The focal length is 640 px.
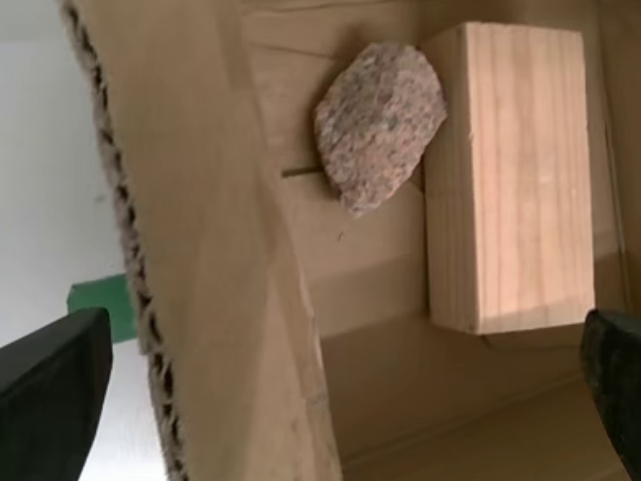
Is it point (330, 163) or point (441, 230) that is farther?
point (441, 230)

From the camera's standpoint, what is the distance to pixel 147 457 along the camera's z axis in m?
0.246

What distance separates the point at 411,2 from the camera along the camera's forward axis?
28.0 cm

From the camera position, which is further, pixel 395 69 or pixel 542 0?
pixel 542 0

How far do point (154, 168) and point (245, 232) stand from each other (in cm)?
3.7

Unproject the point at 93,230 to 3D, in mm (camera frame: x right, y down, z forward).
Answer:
(-84, -3, 233)

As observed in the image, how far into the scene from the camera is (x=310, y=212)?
261mm

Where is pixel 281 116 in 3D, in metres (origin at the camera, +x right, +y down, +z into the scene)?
(-0.016, -0.049, 0.256)

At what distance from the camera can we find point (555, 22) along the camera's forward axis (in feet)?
1.032

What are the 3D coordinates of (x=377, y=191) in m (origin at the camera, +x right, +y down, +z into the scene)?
(0.021, -0.018, 0.244)

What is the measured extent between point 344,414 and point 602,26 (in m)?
0.227

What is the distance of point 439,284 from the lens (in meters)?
0.277

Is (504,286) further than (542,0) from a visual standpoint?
No

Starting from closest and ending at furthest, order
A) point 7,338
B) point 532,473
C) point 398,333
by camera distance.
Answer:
point 7,338, point 532,473, point 398,333

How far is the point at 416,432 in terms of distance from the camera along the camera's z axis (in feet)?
0.945

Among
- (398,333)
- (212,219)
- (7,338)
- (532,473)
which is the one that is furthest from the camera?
(398,333)

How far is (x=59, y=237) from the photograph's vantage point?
0.749 ft

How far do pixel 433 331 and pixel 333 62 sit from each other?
4.93 inches

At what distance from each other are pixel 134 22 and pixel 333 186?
17.6 centimetres

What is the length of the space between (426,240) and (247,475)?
0.205 m

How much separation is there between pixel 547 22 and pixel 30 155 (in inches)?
9.53

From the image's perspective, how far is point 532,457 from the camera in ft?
0.855

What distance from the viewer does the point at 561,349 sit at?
12.91 inches
